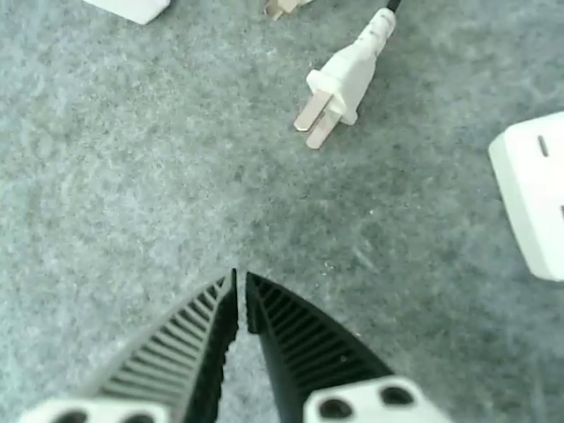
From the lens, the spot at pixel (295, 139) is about 5.2 in away.
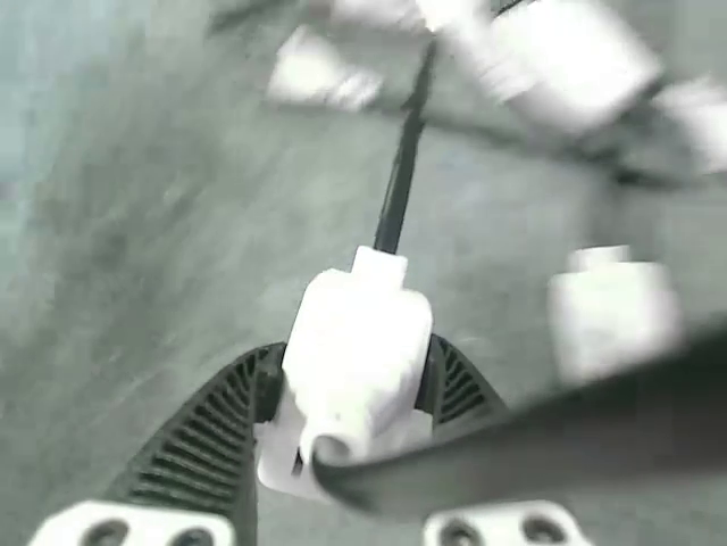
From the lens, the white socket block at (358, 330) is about 4.6 in away.
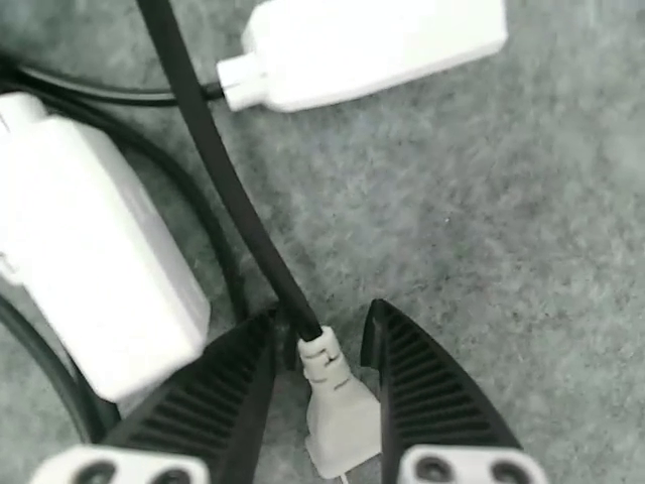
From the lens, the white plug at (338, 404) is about 4.9 in away.
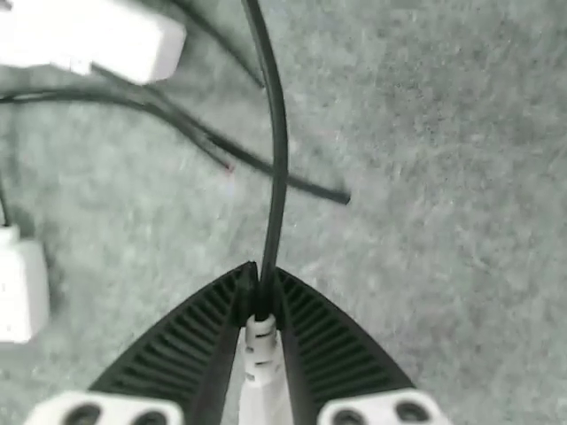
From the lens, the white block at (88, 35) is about 5.6 in away.
